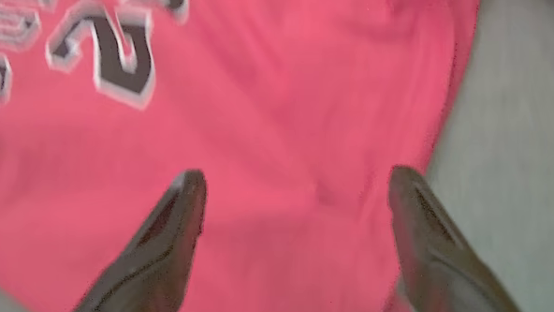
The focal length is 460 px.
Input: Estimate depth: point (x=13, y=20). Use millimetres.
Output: ~277 millimetres
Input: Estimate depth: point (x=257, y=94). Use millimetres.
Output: ~202 millimetres
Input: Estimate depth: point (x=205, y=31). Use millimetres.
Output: ~221 millimetres
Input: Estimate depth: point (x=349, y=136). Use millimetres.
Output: ~186 millimetres
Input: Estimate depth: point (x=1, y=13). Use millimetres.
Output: ~284 millimetres
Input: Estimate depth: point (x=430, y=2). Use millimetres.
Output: ~192 millimetres
